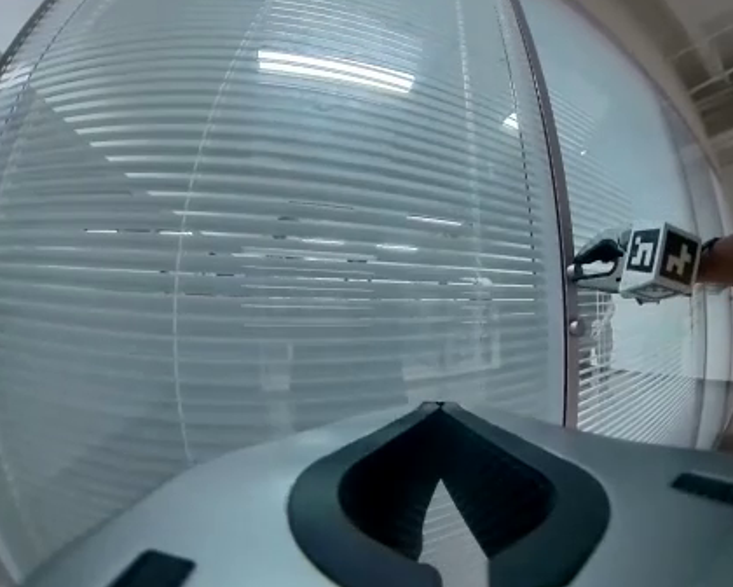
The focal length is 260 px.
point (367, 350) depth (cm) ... 29.6
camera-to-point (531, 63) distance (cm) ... 37.6
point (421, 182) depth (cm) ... 31.9
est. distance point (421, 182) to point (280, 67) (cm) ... 25.0
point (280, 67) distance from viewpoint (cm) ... 29.0
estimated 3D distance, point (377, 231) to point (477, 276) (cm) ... 14.4
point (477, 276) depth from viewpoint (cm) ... 32.6
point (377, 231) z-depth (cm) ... 30.6
